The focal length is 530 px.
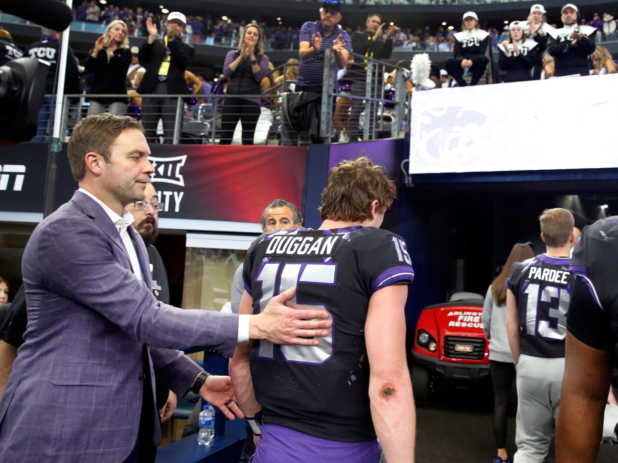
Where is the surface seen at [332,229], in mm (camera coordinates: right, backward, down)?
(87, -2006, -8)

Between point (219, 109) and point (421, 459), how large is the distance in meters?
7.51

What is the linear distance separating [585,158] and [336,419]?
21.7ft

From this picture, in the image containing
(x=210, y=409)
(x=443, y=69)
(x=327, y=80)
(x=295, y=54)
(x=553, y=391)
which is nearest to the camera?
(x=210, y=409)

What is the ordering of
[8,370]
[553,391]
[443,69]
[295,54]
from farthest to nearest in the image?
1. [295,54]
2. [443,69]
3. [553,391]
4. [8,370]

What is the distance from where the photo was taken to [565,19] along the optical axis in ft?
28.0

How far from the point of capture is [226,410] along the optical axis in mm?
2302

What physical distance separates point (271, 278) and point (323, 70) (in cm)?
696

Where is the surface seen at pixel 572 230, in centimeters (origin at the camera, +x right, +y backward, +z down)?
(202, -409, -1)

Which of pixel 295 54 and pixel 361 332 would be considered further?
pixel 295 54

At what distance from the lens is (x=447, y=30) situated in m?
32.6

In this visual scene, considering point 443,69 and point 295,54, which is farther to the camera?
point 295,54

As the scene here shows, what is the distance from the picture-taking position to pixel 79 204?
1979 mm

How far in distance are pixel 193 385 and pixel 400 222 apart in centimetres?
697

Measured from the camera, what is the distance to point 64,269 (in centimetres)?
182

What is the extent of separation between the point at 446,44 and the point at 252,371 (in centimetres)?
2961

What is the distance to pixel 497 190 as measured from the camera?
29.9 feet

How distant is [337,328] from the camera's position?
184cm

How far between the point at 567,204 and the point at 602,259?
11203 millimetres

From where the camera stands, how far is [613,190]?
9.36m

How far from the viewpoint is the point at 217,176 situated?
8965 mm

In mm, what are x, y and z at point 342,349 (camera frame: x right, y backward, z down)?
(117, -1842, 408)
